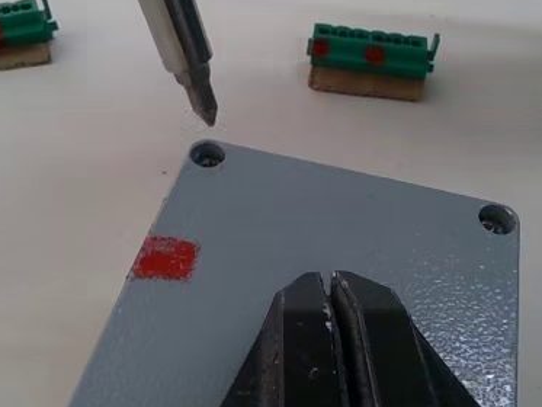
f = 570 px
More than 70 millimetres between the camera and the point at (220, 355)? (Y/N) Y
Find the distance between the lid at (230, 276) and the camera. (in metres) 0.107 metres from the camera.
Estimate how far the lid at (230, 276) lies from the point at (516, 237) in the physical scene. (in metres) Somewhere around 0.058 metres.
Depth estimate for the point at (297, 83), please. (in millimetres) Roughly 230 millimetres.
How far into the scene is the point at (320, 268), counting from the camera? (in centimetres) It's 11.0 centimetres away.
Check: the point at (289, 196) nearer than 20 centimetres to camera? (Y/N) Y
